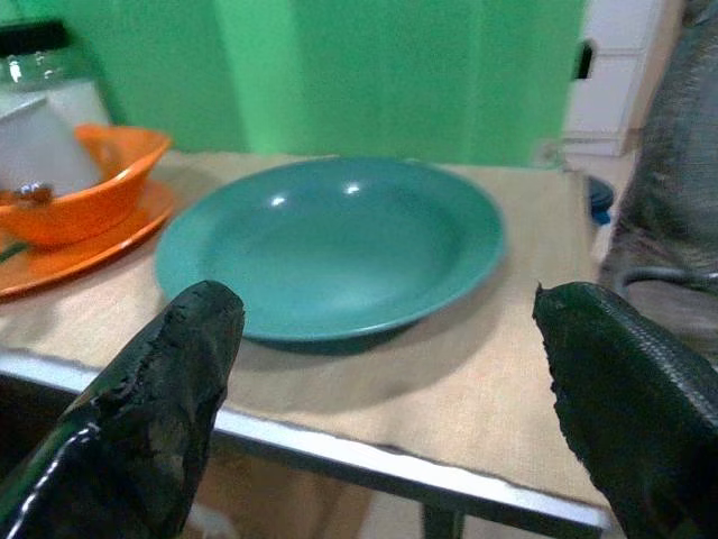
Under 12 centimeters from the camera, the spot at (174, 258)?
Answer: no
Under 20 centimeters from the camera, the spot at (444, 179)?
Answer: no
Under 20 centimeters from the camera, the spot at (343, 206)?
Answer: no
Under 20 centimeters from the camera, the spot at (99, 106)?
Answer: no
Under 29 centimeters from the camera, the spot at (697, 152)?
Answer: no
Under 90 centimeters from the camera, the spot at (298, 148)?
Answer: yes
